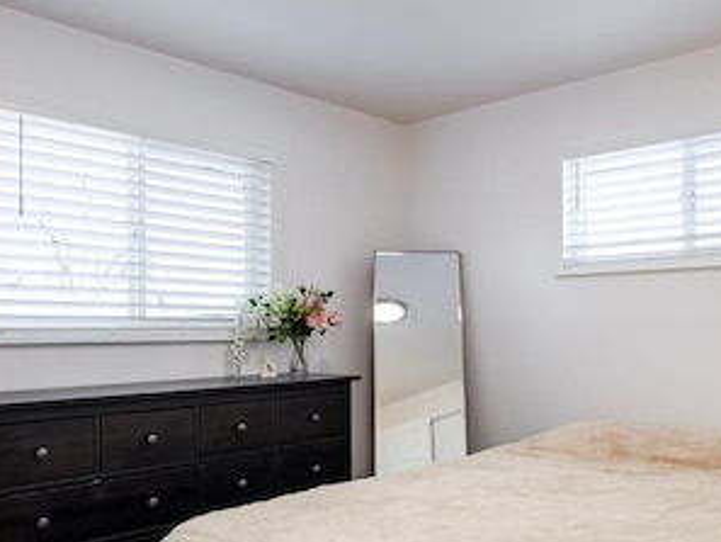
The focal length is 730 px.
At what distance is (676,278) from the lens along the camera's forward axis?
3.28 metres

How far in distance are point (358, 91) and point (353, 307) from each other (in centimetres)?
122

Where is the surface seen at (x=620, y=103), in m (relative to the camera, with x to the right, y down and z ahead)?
(1.31, -0.84, 3.58)

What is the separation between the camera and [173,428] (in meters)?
3.09

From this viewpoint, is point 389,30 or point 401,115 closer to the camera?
point 389,30

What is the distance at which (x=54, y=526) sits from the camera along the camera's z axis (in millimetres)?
2780

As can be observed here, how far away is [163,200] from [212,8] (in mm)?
967

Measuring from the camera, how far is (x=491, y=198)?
4.18 m

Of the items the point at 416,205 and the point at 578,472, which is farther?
the point at 416,205

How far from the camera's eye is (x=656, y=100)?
3.42 meters

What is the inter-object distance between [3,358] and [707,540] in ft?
8.84

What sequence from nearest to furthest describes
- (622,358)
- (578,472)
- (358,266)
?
1. (578,472)
2. (622,358)
3. (358,266)

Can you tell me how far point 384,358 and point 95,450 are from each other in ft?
5.83

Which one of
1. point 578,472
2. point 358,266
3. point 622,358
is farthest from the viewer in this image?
point 358,266

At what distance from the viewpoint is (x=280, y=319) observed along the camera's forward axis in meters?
3.80

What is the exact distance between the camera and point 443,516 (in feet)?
7.44

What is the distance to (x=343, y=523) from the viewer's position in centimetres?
219

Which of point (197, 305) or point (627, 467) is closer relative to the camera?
point (627, 467)

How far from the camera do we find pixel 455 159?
4430 millimetres

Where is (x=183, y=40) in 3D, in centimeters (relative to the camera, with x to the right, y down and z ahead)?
(-75, -101, 348)

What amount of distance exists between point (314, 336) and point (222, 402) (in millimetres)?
974

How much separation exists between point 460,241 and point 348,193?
715 mm

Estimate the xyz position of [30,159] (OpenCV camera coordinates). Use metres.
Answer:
(-1.31, -0.44, 3.29)
